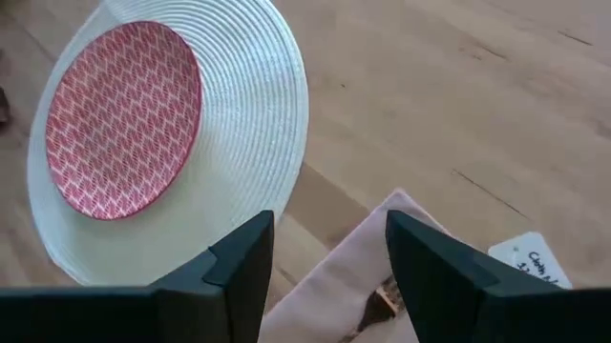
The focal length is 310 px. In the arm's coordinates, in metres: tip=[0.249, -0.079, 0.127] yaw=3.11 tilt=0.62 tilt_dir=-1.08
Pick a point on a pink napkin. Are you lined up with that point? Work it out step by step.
Pink napkin: pixel (317, 314)
Where the gripper would land if lowered straight down: (382, 226)
Gap right in the picture ~ -0.053 m
Gap up in the picture ~ -0.070 m
Picture right, in the arm's axes = (cos(yaw), sin(yaw)) = (cos(3.11), sin(3.11)) = (-1.000, 0.032)
Picture up, in the arm's axes = (-sin(yaw), cos(yaw)) = (-0.032, -1.000)
Move = gap right * picture right + gap up * picture up = -0.053 * (-1.000, 0.032) + (-0.070) * (-0.032, -1.000) = (0.055, 0.068) m
New position = tip + move = (0.249, -0.079) + (0.055, 0.068) = (0.304, -0.011) m
Distance to move = sqrt(0.055**2 + 0.068**2) = 0.087 m
Lined up (within 0.02 m)? 0.087 >= 0.02, so no
